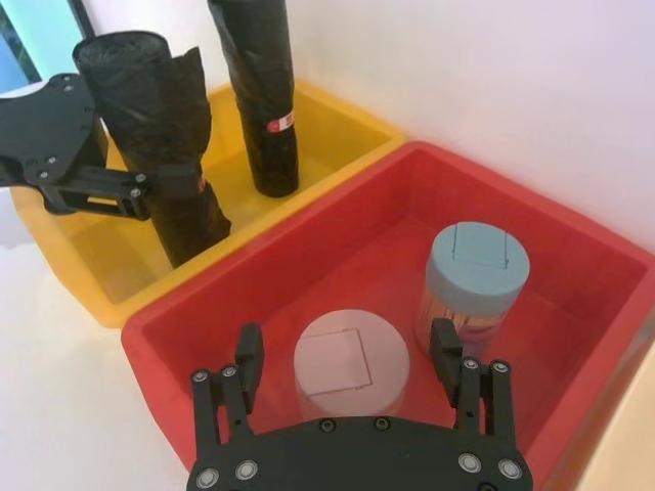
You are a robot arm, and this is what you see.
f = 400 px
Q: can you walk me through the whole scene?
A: a red bin and a yellow bin sit side by side on a white surface against a pale wall. the red one holds two containers with pink and blue lids, and the yellow one has two black rolls standing in it. black gripper fingers reach in from the bottom, and another black robot gripper is at the left by one of the rolls.
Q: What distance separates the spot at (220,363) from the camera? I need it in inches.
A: roughly 10.0 inches
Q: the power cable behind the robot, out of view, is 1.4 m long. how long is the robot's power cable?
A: the power cable is 1.4 m long.
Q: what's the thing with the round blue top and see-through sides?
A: it's a clear container with a blue lid.
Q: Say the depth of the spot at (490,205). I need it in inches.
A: roughly 10.5 inches
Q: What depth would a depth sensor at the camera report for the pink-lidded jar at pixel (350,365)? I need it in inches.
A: roughly 6.5 inches
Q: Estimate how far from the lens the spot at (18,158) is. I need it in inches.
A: roughly 7.4 inches
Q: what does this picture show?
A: it shows black robot grippers working around a red bin with two lidded containers and a yellow bin with two black rolls.
